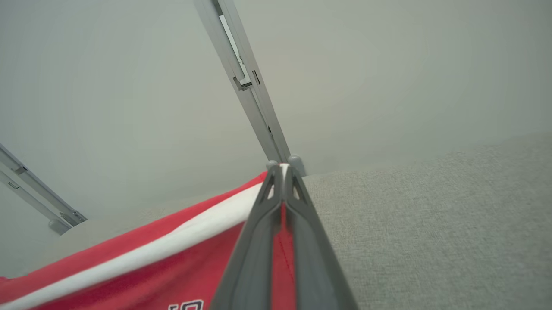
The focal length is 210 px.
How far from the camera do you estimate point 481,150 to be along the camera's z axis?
254 millimetres

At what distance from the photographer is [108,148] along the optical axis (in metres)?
0.707

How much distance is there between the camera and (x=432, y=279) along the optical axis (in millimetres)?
157

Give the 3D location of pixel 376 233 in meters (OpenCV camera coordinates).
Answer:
(0.098, 0.077, 0.206)

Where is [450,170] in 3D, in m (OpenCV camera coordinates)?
(0.201, 0.019, 0.242)

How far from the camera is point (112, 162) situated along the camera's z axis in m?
0.741

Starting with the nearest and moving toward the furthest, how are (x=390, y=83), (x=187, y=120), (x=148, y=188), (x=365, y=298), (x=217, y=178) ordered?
1. (x=365, y=298)
2. (x=390, y=83)
3. (x=187, y=120)
4. (x=217, y=178)
5. (x=148, y=188)

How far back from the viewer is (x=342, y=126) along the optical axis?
1.801 ft

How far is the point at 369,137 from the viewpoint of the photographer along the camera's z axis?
21.65 inches

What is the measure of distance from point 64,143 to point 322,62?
89.2 centimetres

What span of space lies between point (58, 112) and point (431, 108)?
1053mm

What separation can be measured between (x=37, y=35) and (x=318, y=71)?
0.724 meters

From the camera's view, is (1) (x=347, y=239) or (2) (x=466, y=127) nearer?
(1) (x=347, y=239)

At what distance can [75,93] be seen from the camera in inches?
23.75

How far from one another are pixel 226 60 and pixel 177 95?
6.71 inches

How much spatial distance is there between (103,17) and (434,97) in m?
0.786

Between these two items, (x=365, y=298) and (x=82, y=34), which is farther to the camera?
(x=82, y=34)

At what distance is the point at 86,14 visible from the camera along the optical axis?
0.482 metres

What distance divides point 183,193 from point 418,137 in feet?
2.466

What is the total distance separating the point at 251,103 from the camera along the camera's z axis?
0.556 metres

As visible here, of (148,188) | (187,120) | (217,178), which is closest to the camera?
(187,120)

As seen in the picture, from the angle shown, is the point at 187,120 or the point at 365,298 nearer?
the point at 365,298

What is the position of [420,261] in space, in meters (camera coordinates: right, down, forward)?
(0.119, 0.087, 0.171)
